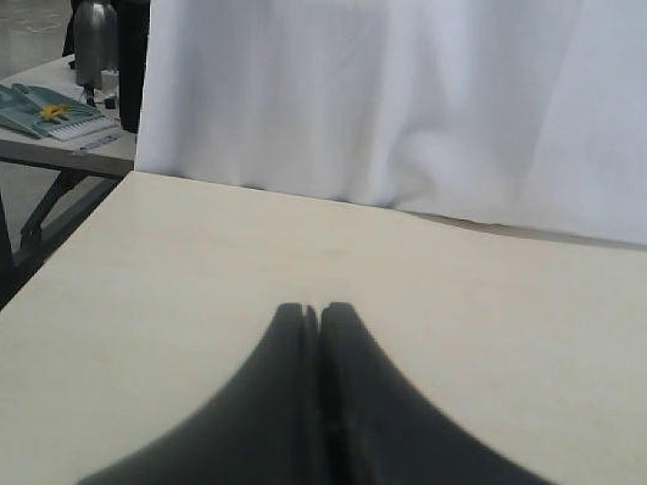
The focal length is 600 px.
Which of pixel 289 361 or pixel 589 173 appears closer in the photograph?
pixel 289 361

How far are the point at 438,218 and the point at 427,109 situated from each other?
0.404 ft

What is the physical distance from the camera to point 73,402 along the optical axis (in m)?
0.366

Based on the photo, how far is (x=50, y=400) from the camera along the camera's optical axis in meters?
0.365

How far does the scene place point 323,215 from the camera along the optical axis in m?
0.633

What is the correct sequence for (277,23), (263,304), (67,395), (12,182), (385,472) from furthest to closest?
(12,182) → (277,23) → (263,304) → (67,395) → (385,472)

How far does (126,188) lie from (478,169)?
371 mm

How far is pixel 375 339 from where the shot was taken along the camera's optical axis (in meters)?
0.460

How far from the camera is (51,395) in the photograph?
0.369 metres

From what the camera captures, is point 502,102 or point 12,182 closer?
point 502,102

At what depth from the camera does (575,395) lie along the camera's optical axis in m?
0.433

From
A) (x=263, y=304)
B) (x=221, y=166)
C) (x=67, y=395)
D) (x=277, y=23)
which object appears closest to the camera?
(x=67, y=395)

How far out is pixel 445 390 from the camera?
0.420 meters

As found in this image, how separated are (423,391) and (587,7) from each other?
0.398 m

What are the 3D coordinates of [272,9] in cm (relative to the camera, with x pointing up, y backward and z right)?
(22.9, -58.0, -5.0)

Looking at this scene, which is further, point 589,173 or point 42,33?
point 42,33

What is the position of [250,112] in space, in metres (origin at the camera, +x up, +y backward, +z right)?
(0.137, -0.627, -0.077)

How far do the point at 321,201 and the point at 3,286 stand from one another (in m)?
0.316

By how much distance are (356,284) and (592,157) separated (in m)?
0.297

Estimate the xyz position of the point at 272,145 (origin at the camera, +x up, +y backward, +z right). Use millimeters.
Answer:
(104, -641, -55)

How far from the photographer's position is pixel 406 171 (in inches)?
25.38

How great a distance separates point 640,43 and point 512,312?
0.295 meters

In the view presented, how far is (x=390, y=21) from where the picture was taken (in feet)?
1.879
